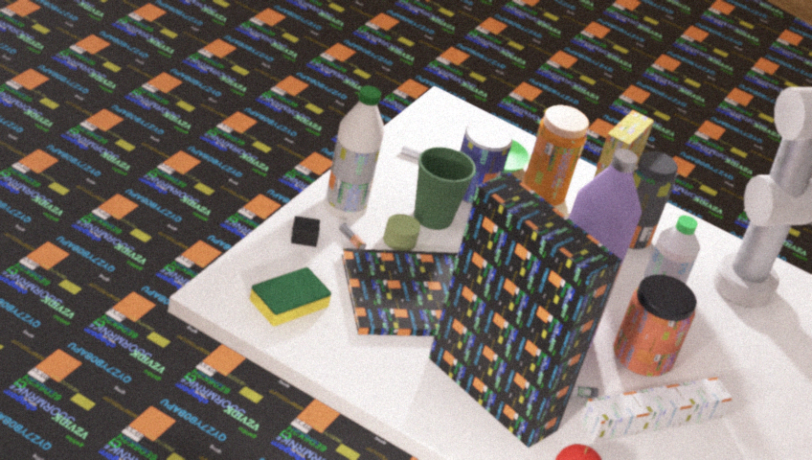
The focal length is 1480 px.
**Work out how far the jar at (556, 153) is from the can at (485, 152). Roughly is fine.**
0.1 m

**Work out how far the bottle at (675, 250) is from the spot at pixel (33, 230). Roughly is fine.**
1.5 m

**Work out how far the spot at pixel (640, 222) is from the spot at pixel (523, 119). Roughly is fine.**
1.6 m

**Work out how far the spot at pixel (697, 394) is from the spot at pixel (430, 254). Roughly is fine.**
0.4 m

**Work out how far the spot at pixel (733, 252) is from the spot at pixel (484, 446). Roughly is fine.**
0.6 m

**Find the distance between the can at (485, 152) and the camera. Roughly is fine.**
2.2 m

**From the camera's point of view, is the bottle at (675, 250) or the spot at pixel (33, 230) farther away?**
The spot at pixel (33, 230)

**What's the depth of the jar at (556, 153) in this frame? Roughly is fine.**
2.2 m

